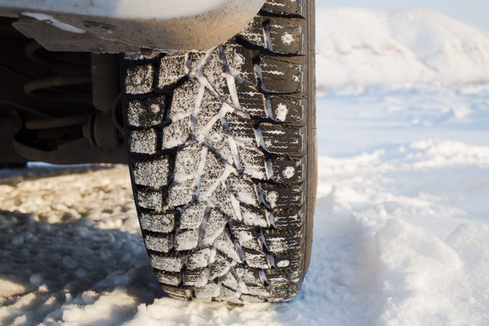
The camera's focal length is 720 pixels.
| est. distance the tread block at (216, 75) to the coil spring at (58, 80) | 337 mm |
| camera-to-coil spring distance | 1043 mm |
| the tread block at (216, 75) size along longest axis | 55 mm |
